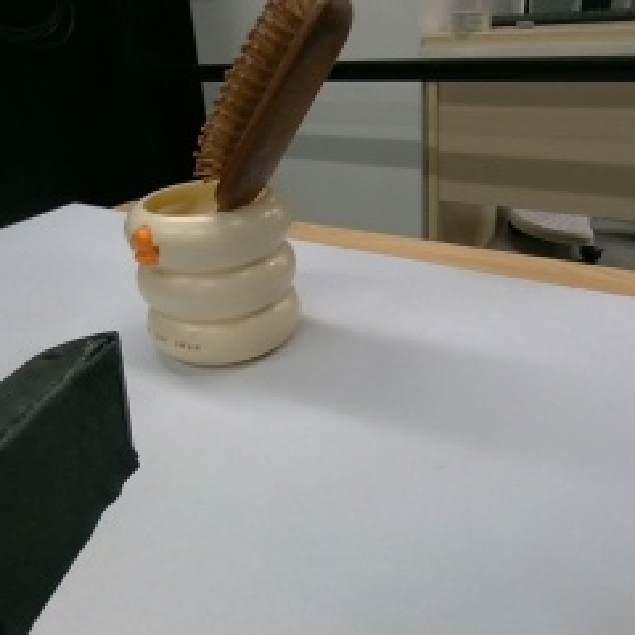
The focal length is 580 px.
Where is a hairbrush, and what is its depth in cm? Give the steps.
Location: (279, 72)
Opposite edges: (229, 74), (303, 116)
Apparent size = sqrt((303 - 229)^2 + (116 - 74)^2) = 85 px
Actual size: about 4.4 cm
Distance = focal length * actual size / apparent size = 580 * 4.4 / 85 = 30.0 cm
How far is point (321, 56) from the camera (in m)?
0.290
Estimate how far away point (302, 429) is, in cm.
30.4
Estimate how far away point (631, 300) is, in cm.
40.6
